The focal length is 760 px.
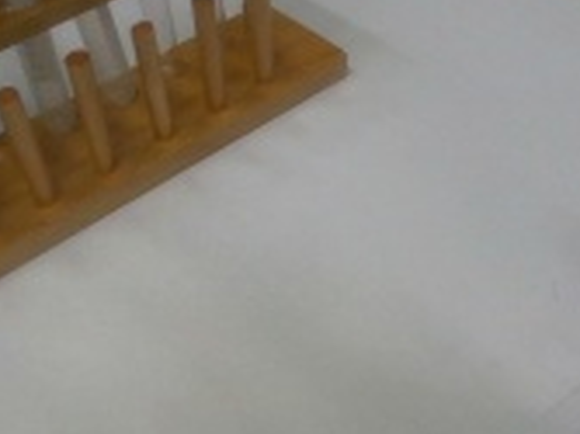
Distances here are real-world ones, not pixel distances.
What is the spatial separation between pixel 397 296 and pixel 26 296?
0.147 m

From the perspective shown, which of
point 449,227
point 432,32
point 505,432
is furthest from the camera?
point 432,32

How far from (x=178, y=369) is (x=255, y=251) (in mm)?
61

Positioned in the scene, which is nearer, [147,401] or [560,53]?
[147,401]

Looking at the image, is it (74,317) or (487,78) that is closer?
(74,317)

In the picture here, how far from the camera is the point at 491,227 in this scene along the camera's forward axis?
313mm

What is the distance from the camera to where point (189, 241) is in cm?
31.6

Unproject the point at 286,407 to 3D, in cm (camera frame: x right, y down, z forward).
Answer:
(-0.1, 6.6, 26.1)

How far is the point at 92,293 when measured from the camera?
0.299m

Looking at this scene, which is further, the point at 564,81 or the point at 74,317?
the point at 564,81

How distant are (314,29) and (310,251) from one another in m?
0.162

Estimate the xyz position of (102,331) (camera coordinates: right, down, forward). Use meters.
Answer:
(-0.072, 0.044, 0.286)

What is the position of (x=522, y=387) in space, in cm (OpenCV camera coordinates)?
(8.0, 5.8, 26.3)

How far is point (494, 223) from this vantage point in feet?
1.033

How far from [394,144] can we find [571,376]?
0.437 ft

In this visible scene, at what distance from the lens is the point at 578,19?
412 millimetres

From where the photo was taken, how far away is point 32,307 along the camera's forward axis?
29.5 centimetres

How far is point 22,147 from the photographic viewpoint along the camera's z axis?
28.7 centimetres

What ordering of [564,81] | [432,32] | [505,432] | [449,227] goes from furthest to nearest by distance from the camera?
[432,32], [564,81], [449,227], [505,432]

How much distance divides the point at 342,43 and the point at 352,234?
0.452 ft

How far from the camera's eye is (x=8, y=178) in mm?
326

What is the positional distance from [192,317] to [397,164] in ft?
0.387

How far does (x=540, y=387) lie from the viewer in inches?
10.36
